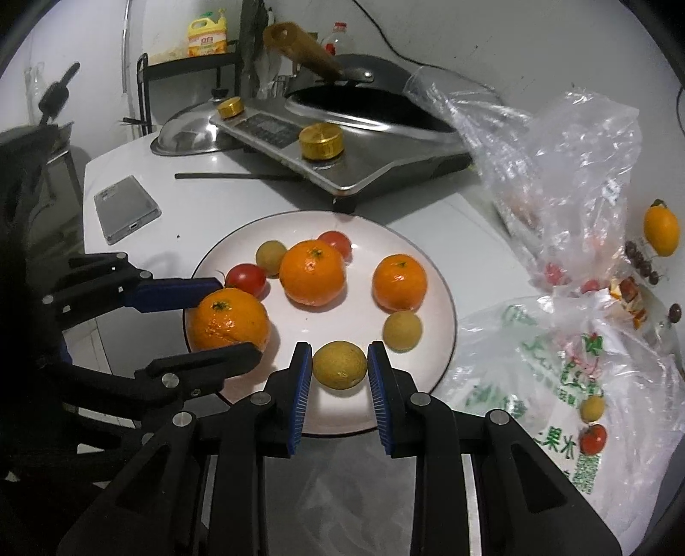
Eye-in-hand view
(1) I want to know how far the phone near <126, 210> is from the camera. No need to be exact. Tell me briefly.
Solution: About 239 mm.
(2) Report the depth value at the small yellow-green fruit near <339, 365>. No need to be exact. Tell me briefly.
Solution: Close to 120 mm.
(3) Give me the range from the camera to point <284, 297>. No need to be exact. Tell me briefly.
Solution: Somewhere near 186 mm.
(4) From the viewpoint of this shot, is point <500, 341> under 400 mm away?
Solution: Yep
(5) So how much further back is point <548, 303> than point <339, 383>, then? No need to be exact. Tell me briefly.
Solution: Around 68 mm deeper.
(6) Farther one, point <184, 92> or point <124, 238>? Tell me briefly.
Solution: Point <184, 92>, by depth.
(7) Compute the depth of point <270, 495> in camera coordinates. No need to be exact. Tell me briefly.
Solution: 102 mm from the camera.
